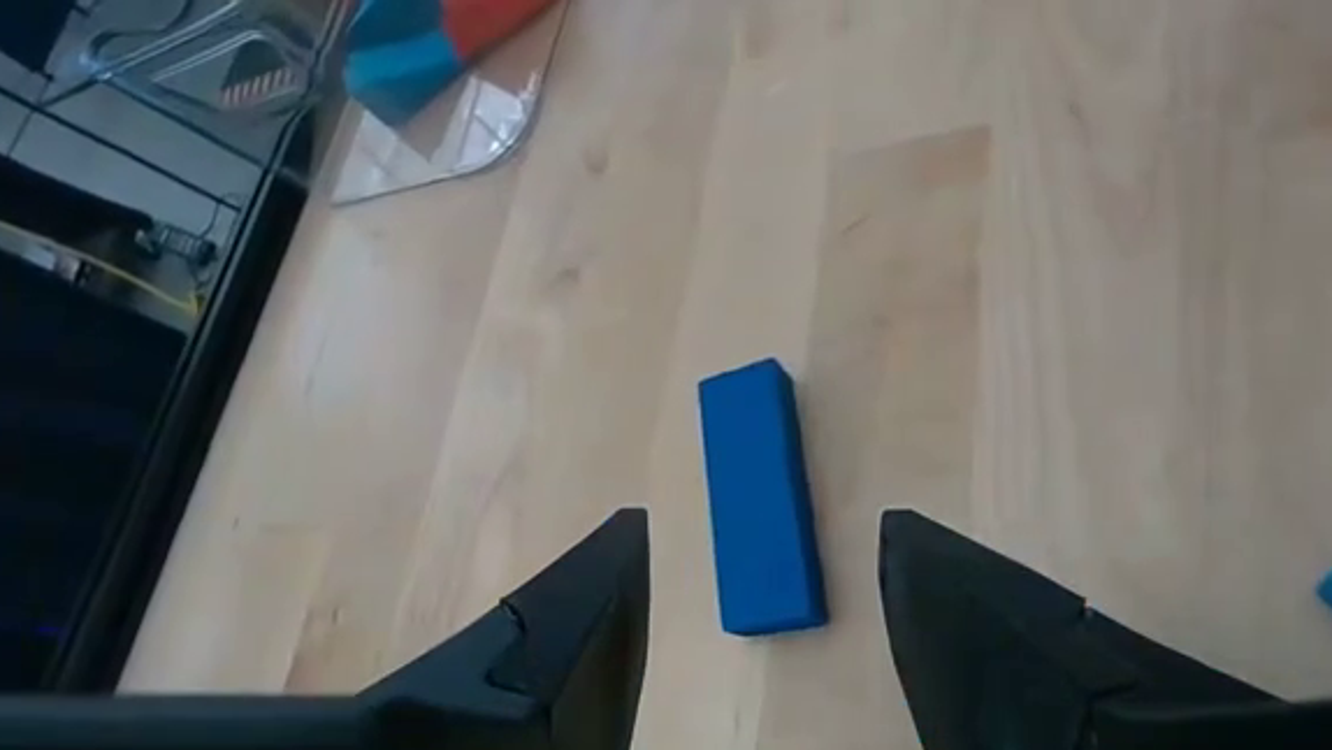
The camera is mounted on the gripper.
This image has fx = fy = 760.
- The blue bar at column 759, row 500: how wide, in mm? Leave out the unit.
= 26
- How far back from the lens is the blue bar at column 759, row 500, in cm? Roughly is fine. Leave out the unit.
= 20
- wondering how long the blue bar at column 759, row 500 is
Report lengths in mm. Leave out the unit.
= 73
